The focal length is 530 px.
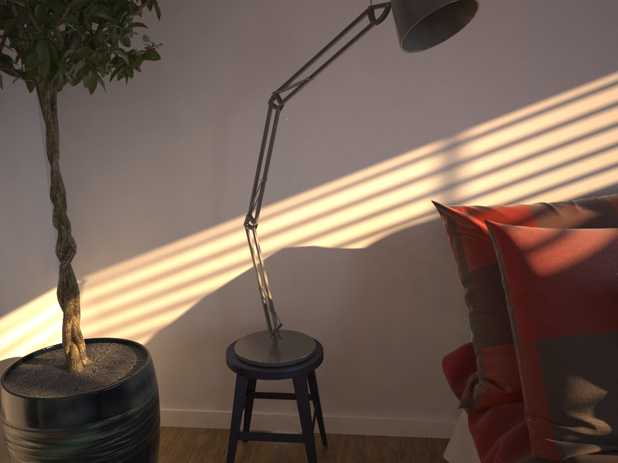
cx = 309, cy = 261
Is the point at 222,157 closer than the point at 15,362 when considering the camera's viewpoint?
No

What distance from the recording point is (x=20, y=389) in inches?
58.3

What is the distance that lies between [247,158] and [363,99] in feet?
1.53

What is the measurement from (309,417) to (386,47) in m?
1.26

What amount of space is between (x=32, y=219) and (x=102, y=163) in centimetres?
32

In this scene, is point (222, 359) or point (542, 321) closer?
point (542, 321)

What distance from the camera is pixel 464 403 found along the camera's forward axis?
161cm

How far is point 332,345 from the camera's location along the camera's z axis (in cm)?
210

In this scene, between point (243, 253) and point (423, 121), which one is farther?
point (243, 253)

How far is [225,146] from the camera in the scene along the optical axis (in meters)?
1.95

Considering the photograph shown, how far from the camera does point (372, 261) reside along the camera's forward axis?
2.00 metres

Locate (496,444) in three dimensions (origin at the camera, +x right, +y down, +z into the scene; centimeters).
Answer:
(50, 49, 142)

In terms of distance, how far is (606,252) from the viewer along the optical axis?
4.50 feet

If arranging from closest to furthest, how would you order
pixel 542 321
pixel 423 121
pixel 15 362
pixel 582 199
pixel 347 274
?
1. pixel 542 321
2. pixel 15 362
3. pixel 582 199
4. pixel 423 121
5. pixel 347 274

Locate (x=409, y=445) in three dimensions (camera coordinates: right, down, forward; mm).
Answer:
(396, 727, 2105)

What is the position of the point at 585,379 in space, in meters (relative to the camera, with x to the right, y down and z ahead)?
(0.65, 0.28, 1.26)

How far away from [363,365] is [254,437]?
56 centimetres

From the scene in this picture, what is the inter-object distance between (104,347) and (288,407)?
2.63 ft

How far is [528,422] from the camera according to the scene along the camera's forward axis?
4.37ft

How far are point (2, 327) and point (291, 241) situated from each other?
103cm

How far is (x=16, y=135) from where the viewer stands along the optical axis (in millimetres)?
1851

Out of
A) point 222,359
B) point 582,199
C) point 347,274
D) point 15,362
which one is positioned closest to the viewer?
point 15,362

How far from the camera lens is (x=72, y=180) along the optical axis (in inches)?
79.9
